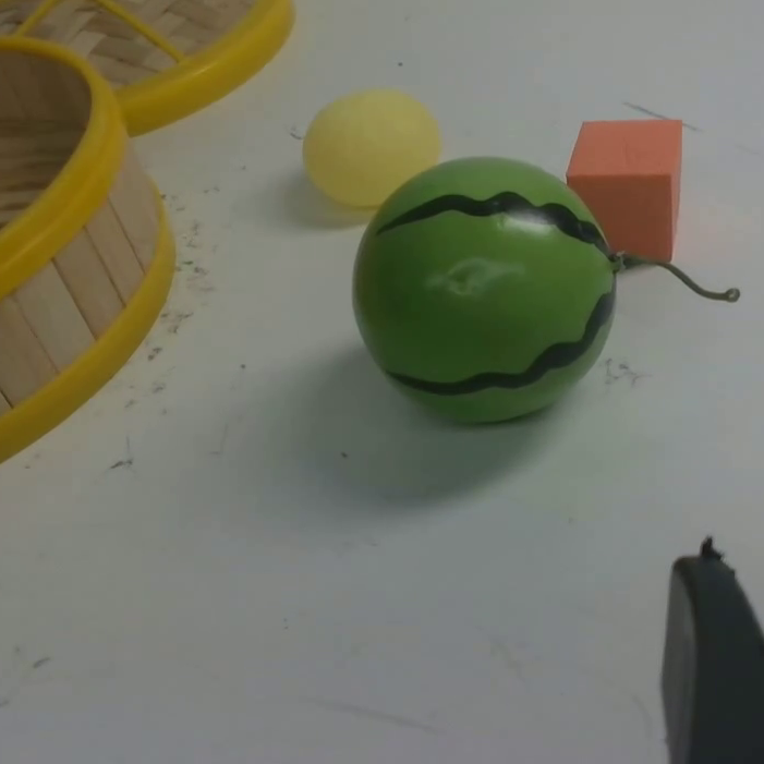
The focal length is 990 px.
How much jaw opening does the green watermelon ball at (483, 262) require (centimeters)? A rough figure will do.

Maybe 7 centimeters.

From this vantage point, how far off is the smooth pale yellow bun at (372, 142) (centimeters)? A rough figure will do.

Estimated at 38 centimeters.

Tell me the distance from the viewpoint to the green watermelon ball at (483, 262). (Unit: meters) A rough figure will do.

I'd estimate 0.25 meters.

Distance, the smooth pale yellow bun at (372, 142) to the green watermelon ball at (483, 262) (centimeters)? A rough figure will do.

My estimate is 14 centimeters.

